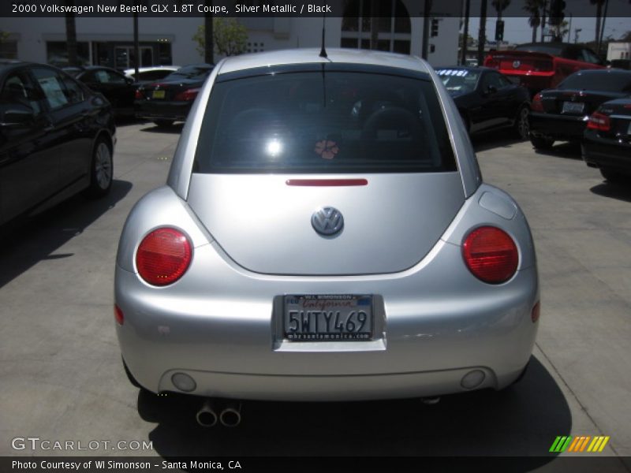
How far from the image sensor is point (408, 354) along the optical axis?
267 centimetres

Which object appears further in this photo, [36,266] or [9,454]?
[36,266]

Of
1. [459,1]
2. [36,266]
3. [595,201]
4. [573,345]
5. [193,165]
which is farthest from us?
[459,1]

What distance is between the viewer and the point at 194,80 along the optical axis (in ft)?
48.3

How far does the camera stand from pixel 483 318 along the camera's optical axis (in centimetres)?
273

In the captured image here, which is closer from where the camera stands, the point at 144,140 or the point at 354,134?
the point at 354,134

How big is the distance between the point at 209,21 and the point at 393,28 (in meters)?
22.4

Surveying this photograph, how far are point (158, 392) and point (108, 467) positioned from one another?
435 millimetres

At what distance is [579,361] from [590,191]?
514 centimetres

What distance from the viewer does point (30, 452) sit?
3.09 meters

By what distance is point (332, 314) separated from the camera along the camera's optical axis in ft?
8.87

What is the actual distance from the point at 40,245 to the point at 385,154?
4.00 meters

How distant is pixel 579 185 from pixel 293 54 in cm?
616

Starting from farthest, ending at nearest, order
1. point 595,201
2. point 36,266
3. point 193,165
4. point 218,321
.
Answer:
point 595,201, point 36,266, point 193,165, point 218,321

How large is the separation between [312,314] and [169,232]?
0.68m

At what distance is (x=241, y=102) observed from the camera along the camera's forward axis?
11.3 ft

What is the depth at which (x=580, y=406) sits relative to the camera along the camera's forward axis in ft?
11.4

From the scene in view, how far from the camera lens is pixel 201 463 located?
304cm

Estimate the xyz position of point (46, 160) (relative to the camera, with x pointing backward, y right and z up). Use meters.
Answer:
(-6.24, -2.34, 0.66)

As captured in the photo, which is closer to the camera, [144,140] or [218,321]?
[218,321]

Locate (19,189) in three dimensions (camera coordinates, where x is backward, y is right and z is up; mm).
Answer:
(-5734, -2372, 376)

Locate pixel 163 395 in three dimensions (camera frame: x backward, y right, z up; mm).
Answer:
(-3457, -733, -767)

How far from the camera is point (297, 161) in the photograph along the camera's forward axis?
10.2ft
